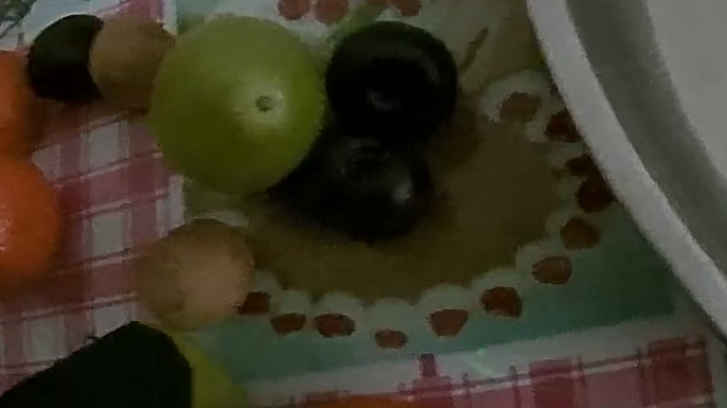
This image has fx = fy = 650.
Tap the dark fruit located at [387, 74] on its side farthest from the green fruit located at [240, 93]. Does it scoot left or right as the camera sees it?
Left
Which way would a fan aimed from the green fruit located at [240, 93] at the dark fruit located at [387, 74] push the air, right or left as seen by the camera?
Right
